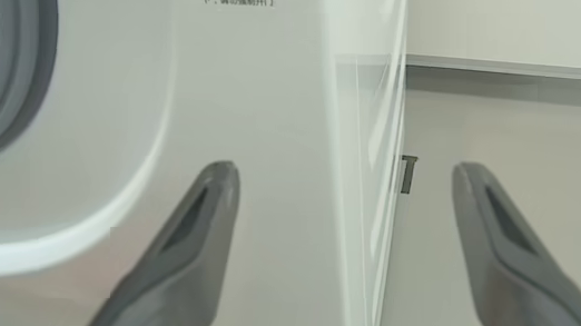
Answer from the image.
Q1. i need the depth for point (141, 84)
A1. about 256 millimeters

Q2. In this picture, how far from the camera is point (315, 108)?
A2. about 225 millimeters

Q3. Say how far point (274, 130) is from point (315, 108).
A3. about 23 millimeters

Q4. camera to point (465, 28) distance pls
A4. about 782 millimeters

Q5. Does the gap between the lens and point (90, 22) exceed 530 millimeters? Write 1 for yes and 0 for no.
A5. 0

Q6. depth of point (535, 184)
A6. about 706 millimeters

